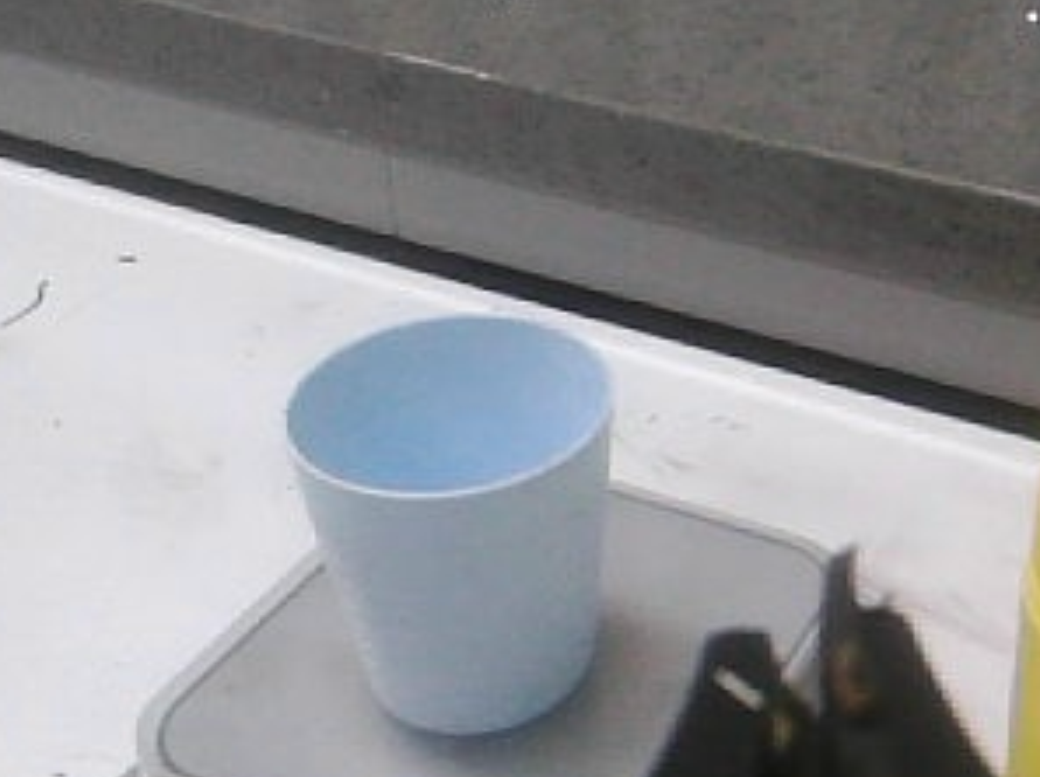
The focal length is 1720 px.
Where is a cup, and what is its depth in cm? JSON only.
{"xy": [456, 516], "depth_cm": 37.1}
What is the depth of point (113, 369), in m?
0.637
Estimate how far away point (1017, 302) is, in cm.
57.5
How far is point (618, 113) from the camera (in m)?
0.613
